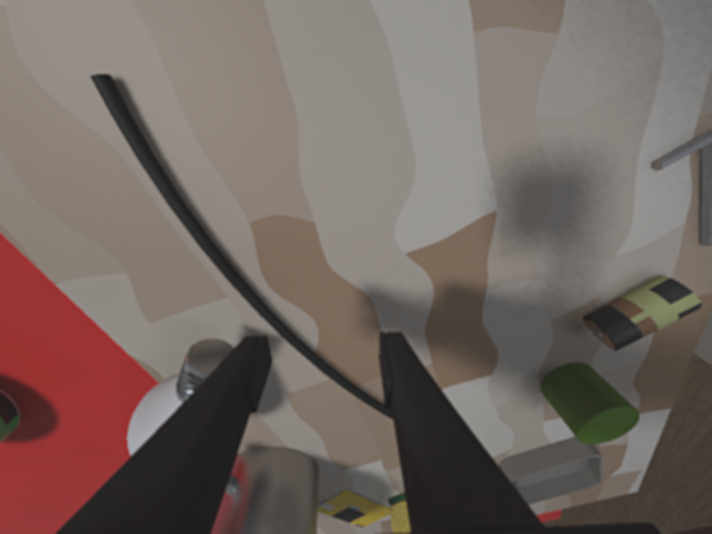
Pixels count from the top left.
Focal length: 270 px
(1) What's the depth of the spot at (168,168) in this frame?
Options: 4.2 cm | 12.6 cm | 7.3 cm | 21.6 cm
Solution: 12.6 cm
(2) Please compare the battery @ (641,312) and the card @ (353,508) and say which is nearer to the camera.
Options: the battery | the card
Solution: the battery
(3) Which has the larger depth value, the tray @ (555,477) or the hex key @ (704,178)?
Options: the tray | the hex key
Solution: the tray
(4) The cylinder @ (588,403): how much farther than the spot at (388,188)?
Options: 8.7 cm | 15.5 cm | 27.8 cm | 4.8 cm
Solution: 4.8 cm
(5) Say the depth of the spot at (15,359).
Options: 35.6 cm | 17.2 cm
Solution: 17.2 cm
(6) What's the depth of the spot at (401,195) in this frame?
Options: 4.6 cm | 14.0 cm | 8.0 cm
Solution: 14.0 cm
